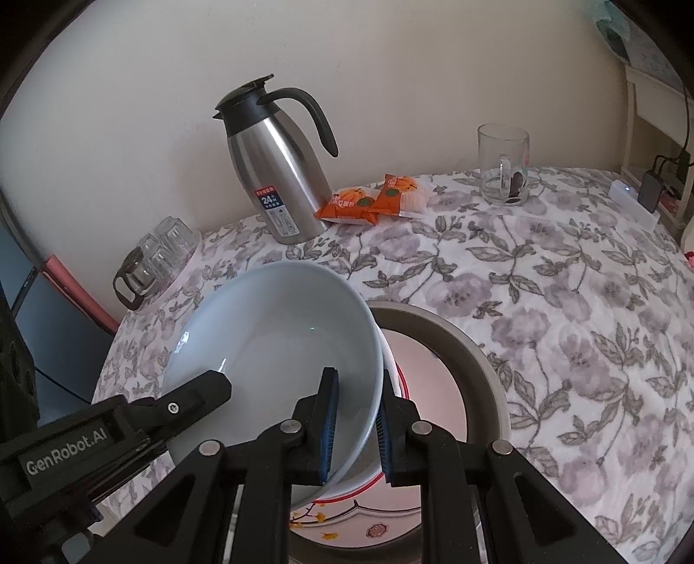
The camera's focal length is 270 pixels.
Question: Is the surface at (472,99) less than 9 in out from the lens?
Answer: No

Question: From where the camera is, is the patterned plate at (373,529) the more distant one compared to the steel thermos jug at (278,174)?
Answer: No

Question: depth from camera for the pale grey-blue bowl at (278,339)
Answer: 5.7 in

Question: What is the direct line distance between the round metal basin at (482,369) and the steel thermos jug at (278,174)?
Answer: 13.8 in

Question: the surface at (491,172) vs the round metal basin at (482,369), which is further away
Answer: The surface at (491,172)

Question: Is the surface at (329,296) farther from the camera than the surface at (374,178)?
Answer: No

